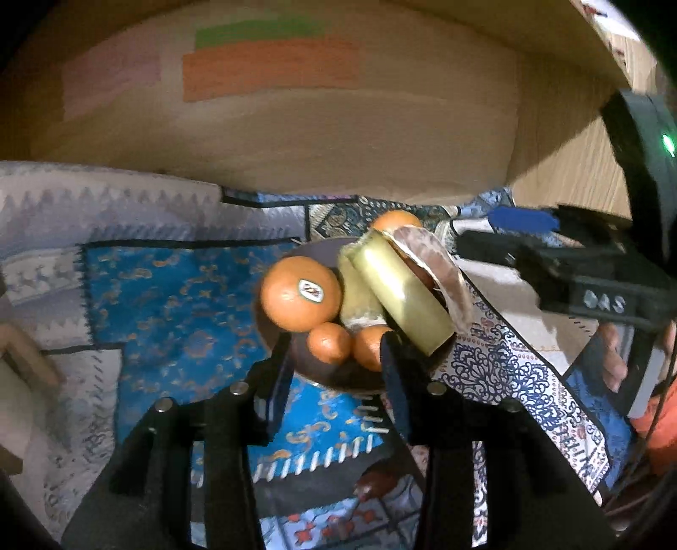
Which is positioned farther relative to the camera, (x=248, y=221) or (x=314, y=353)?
(x=248, y=221)

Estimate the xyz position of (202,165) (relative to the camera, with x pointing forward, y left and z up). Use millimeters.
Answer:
(257, 161, 126)

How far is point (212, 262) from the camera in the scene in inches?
9.21

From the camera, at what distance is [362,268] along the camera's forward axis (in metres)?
0.206

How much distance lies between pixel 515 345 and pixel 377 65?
349 mm

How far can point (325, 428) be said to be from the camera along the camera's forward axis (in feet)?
0.531

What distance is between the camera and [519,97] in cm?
29.1

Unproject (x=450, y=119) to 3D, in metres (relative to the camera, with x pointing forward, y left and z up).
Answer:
(0.306, -0.164, 0.224)

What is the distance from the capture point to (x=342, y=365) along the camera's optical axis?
194 mm

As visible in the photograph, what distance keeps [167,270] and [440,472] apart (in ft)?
0.784

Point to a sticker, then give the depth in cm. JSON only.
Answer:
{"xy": [301, 292], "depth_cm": 18.8}

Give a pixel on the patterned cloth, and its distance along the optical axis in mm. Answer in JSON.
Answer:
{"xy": [169, 305], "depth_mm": 218}

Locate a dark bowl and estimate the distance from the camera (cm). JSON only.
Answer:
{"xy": [322, 372], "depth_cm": 18.3}

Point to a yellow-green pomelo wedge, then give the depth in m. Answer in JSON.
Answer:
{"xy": [406, 288], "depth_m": 0.193}

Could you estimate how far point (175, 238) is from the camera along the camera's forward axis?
190mm

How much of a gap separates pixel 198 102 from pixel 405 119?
25.8 cm

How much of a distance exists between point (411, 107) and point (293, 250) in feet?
0.799

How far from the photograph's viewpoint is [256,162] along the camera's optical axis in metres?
0.279

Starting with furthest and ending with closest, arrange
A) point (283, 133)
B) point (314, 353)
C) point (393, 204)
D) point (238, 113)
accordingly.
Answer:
1. point (393, 204)
2. point (283, 133)
3. point (238, 113)
4. point (314, 353)

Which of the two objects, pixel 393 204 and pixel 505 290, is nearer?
pixel 505 290

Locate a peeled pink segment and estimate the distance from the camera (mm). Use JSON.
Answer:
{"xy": [440, 267], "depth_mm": 214}

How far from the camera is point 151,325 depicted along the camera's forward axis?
0.200 metres
